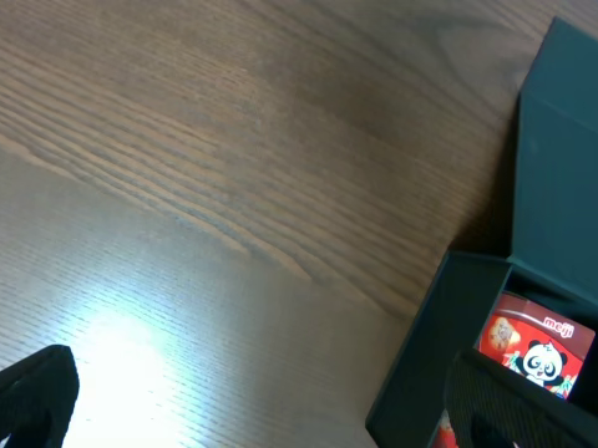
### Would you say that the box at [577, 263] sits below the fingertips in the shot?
Nope.

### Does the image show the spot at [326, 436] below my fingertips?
Yep.

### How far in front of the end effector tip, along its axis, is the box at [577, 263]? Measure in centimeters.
19.6 cm or so.

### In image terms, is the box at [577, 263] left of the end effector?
nope

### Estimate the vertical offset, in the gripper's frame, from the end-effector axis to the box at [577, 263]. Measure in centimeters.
You'd move 9.1 cm down.

